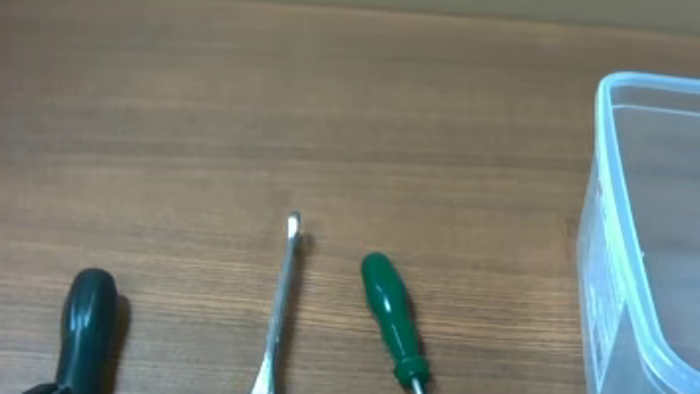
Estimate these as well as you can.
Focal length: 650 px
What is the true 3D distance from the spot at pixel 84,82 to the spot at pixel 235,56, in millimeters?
About 113 millimeters apart.
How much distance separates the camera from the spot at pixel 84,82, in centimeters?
Roughly 48.6 centimeters.
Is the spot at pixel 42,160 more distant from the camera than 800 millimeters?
No.
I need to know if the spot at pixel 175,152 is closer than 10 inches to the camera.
No.
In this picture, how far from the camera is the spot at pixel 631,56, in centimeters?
53.3 centimeters from the camera.
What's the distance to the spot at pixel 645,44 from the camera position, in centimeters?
About 55.0 centimeters from the camera.
